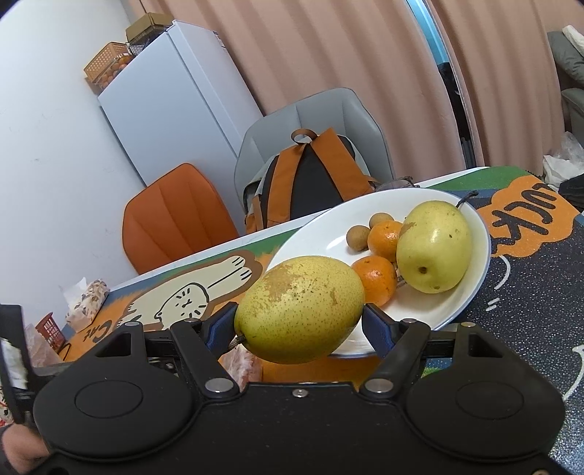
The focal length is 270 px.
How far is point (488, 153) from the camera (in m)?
1.197
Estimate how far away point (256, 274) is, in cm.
35.7
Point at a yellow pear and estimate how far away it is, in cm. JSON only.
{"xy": [299, 313], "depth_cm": 11.5}
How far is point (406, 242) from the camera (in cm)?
18.1
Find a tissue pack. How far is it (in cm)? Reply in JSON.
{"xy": [88, 303], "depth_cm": 50.6}
